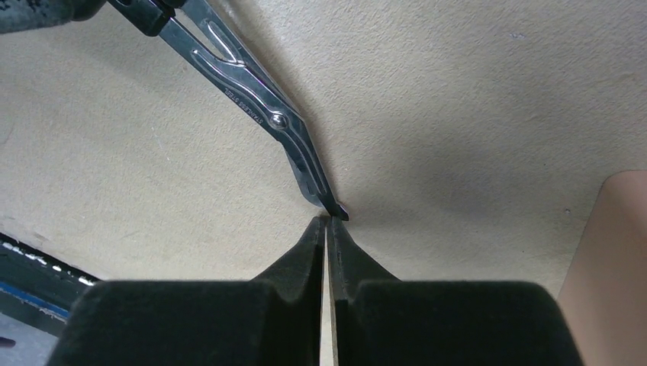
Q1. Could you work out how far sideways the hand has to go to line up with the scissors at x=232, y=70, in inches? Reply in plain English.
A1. The horizontal offset in the image from the tool tip to the scissors at x=232, y=70 is 1.2 inches to the left.

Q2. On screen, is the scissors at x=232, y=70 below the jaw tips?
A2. No.

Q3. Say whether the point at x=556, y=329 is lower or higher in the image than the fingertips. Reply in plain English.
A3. In the image, the point at x=556, y=329 appears lower than the fingertips.

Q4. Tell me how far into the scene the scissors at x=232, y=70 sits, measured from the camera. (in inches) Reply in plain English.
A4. The scissors at x=232, y=70 sit 4.2 inches from the camera.

